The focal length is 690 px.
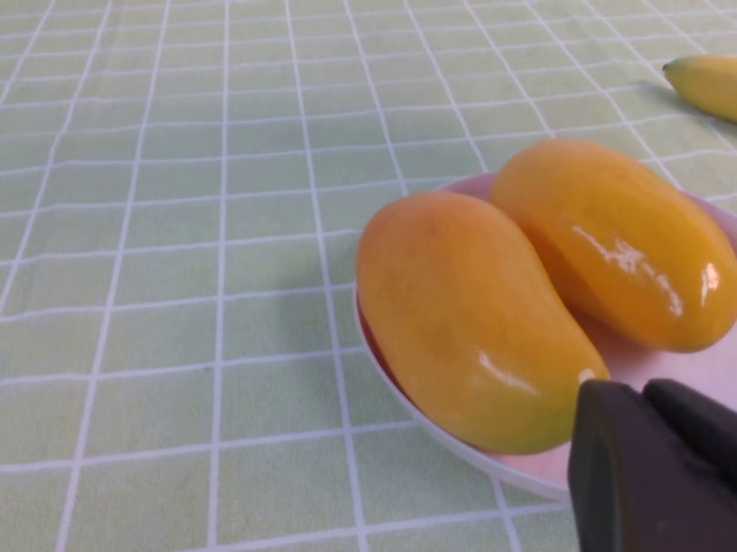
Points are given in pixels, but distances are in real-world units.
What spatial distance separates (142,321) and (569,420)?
186mm

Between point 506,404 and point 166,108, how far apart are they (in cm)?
32.5

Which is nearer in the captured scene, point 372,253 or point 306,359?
point 372,253

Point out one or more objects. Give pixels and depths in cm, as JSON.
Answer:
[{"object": "banana", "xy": [708, 84], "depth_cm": 41.1}]

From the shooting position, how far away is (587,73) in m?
0.466

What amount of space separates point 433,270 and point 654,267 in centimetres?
7.7

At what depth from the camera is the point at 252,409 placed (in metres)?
0.265

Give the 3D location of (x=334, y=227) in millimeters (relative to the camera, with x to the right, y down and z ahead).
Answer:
(-15, -29, 348)

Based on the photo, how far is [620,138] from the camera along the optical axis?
403mm

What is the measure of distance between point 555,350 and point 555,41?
368 mm

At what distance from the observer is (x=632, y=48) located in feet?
1.617

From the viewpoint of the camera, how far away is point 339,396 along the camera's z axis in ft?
0.881

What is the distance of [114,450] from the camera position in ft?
0.827

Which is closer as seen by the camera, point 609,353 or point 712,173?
point 609,353

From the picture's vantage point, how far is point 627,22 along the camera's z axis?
528mm

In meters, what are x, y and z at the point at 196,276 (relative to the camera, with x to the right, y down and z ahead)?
(-0.078, -0.004, 0.322)

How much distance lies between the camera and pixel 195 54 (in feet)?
1.637

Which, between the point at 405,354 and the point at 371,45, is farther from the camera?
the point at 371,45
